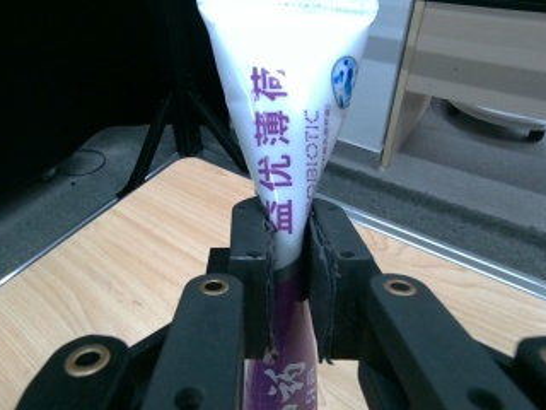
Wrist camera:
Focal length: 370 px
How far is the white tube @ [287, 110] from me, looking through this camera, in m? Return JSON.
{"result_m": 0.079}
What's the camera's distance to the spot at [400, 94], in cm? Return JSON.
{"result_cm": 127.7}
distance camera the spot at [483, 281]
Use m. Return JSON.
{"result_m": 0.358}
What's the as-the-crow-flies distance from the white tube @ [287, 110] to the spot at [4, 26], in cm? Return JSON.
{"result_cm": 137.4}
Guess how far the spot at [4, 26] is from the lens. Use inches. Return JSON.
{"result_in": 41.8}
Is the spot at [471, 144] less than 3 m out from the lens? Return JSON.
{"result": true}
